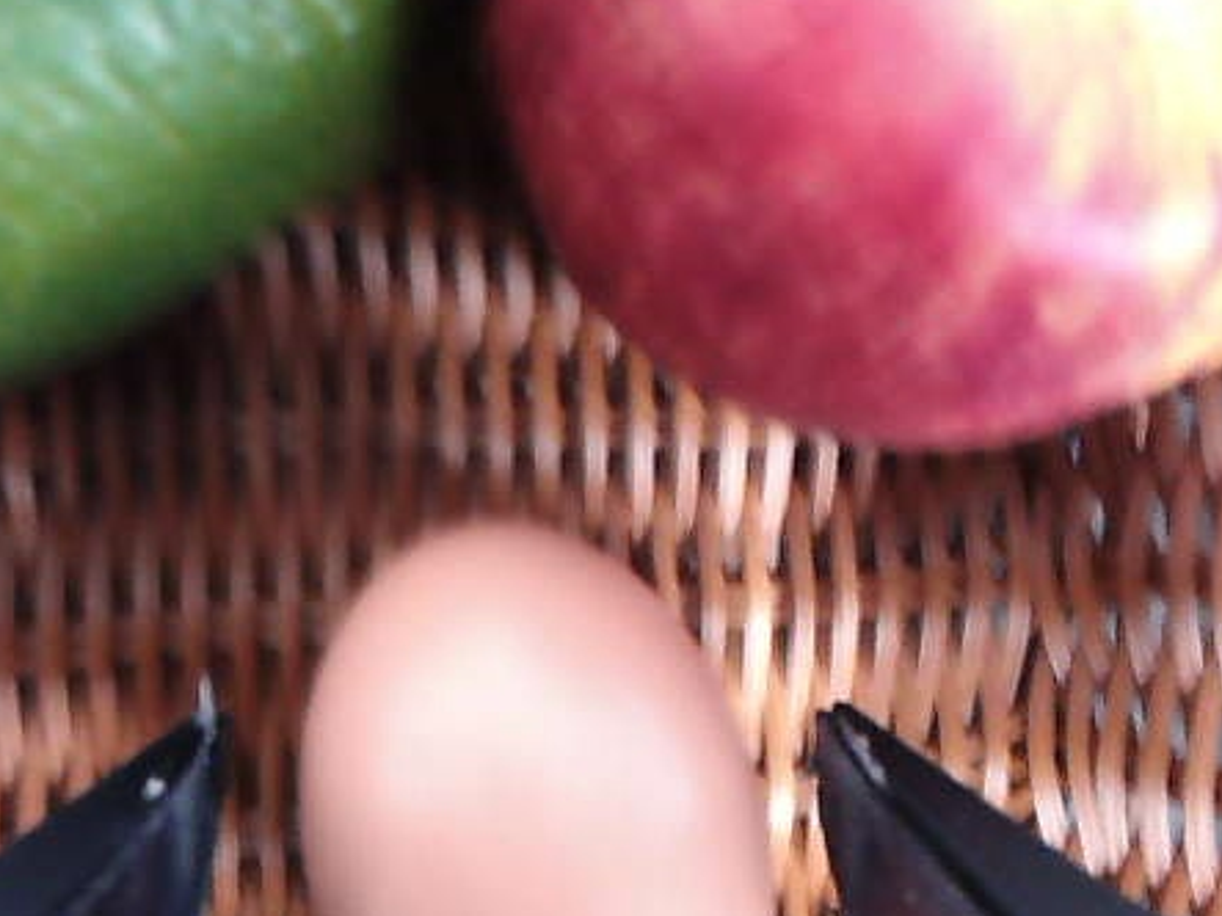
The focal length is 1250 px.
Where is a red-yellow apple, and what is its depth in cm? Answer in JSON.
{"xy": [944, 114], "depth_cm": 7.3}
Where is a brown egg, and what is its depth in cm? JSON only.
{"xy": [539, 848], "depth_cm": 10.6}
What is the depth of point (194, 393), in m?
0.139
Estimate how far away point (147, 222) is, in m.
0.095
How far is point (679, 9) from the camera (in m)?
0.076
